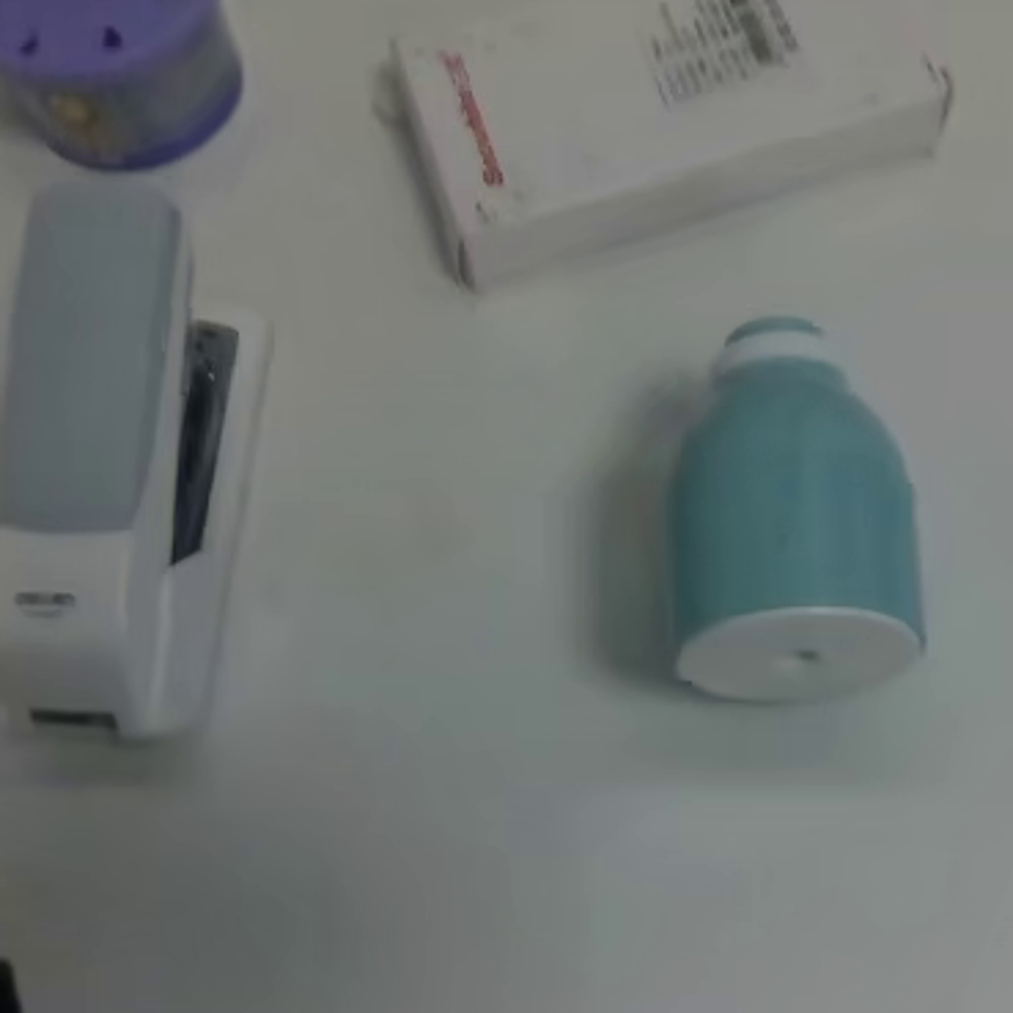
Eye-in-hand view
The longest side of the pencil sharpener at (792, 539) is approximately 94 millimetres.
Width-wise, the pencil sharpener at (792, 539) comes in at 58 millimetres.
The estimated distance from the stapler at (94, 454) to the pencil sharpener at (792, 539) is 171 millimetres.
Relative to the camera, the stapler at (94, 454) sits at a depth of 402 millimetres.
